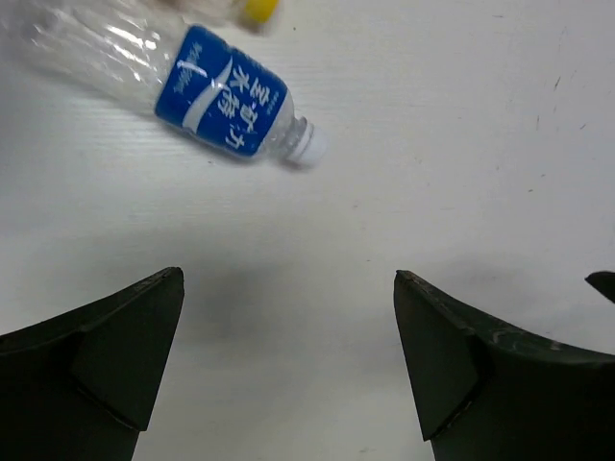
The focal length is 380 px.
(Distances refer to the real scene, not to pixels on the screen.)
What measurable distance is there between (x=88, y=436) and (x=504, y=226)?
405 millimetres

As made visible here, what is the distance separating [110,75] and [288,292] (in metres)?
0.216

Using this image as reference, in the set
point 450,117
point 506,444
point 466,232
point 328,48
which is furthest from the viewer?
point 466,232

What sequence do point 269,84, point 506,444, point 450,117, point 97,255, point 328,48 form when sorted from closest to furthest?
point 506,444, point 269,84, point 97,255, point 328,48, point 450,117

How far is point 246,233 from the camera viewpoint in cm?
31.2

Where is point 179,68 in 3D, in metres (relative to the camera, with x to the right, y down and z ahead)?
(-0.071, -0.097, 0.220)

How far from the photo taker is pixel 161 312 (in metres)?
0.128

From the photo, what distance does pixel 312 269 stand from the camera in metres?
0.334

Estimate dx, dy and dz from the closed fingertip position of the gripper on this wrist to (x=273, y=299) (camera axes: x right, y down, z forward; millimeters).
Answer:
(-18, 40, 179)

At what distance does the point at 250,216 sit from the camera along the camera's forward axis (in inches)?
12.23

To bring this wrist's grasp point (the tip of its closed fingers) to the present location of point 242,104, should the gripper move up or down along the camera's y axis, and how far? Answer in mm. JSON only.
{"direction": "up", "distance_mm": 98}

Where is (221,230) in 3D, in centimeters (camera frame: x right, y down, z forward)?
(-6.4, -0.3, 30.5)

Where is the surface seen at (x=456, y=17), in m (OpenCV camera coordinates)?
(0.141, -0.195, 0.336)

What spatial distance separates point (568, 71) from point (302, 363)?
0.397 metres

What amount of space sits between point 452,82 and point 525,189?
0.141m

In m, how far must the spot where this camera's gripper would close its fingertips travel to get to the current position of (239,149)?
0.132

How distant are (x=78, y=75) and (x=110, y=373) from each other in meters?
0.243

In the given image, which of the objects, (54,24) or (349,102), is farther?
(349,102)

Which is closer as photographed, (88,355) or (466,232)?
(88,355)

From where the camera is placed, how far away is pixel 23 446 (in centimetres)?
7.0

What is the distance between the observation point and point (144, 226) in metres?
0.287

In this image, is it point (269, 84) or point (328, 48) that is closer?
point (269, 84)

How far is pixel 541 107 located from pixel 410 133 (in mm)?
155

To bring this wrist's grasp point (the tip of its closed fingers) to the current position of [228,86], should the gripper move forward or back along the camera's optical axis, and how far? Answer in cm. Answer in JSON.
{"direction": "forward", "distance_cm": 7.9}

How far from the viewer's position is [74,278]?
279 mm

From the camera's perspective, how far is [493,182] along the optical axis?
37.8 cm

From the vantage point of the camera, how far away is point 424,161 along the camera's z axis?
1.150ft
